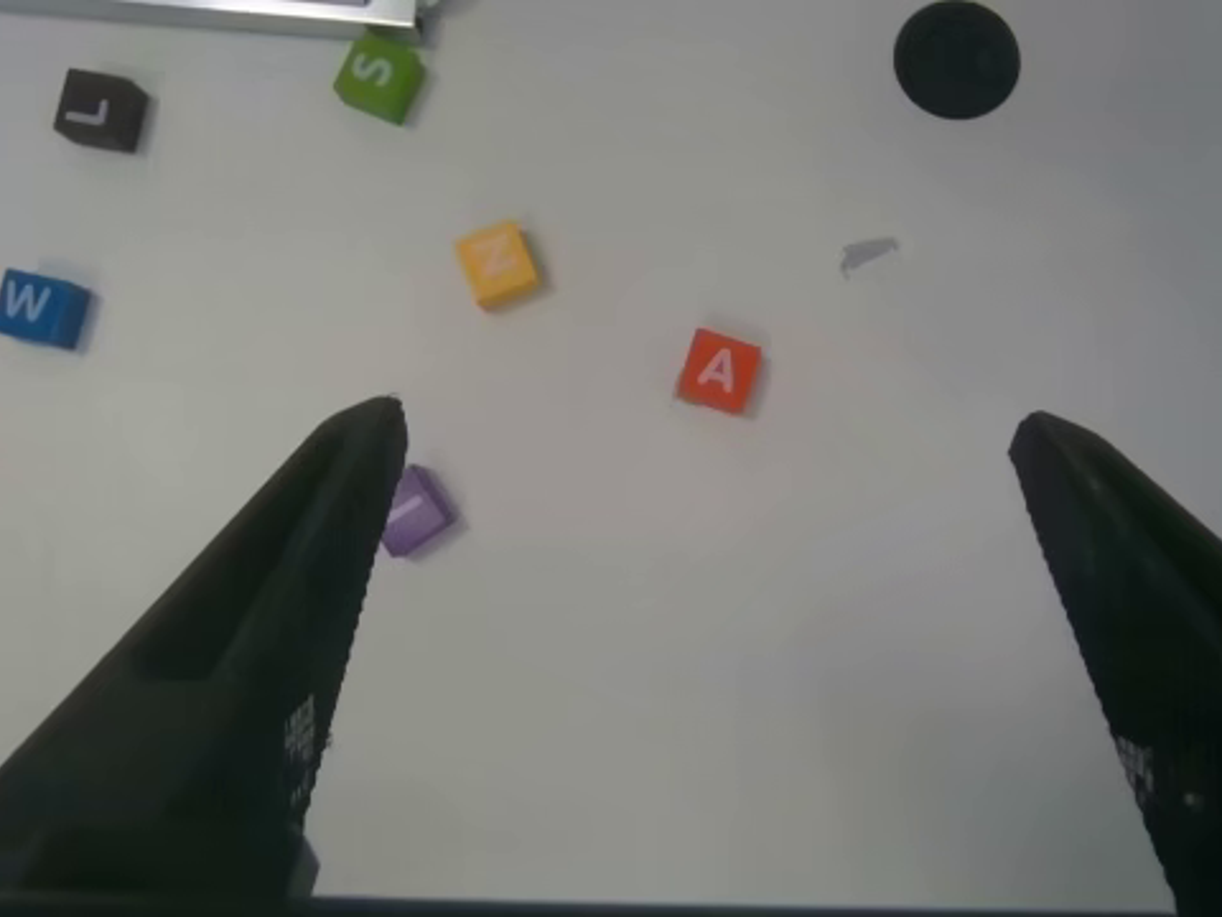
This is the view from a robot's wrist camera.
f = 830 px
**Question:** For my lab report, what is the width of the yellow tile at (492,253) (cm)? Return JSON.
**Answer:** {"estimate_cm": 2.9}

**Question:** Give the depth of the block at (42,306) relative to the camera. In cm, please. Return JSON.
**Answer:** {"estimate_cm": 35.9}

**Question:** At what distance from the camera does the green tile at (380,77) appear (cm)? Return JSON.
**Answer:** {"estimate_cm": 36.6}

